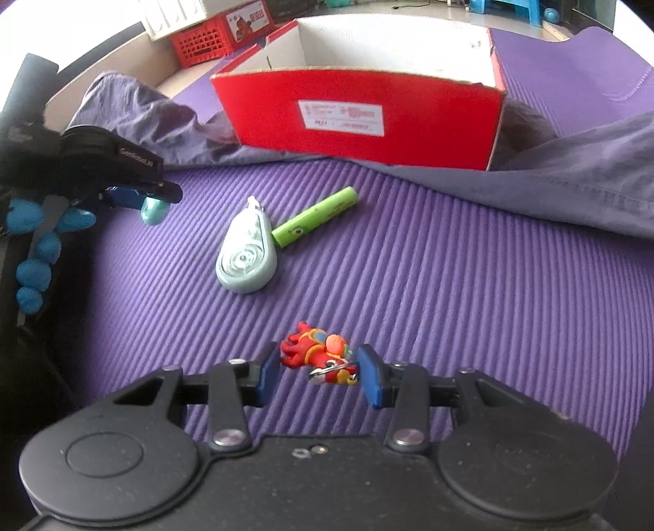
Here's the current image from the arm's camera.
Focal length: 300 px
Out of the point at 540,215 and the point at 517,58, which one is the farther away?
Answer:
The point at 517,58 is the farther one.
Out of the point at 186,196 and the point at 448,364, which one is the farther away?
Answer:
The point at 186,196 is the farther one.
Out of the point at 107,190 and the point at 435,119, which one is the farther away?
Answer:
The point at 435,119 is the farther one.
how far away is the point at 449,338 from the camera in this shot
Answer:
Approximately 19.1 centimetres.
